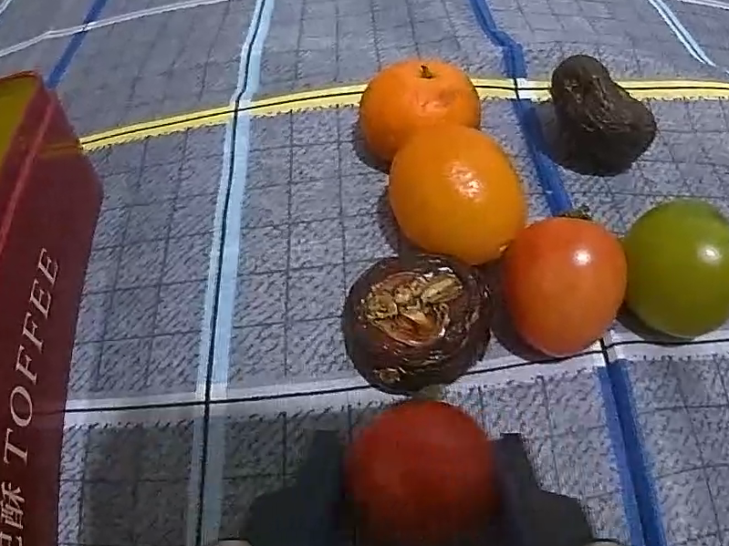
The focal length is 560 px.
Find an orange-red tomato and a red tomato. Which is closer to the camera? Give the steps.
Orange-red tomato: pixel (562, 284), depth ≈ 12.2 cm
Red tomato: pixel (421, 472), depth ≈ 10.0 cm
Compare the depths: 10.0 < 12.2
Closer to the camera: red tomato
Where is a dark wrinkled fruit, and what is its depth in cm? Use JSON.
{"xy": [599, 114], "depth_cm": 15.7}
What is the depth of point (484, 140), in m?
0.140
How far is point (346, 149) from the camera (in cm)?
18.0
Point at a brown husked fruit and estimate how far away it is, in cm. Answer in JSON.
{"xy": [416, 323], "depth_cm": 12.4}
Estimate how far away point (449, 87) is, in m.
0.158
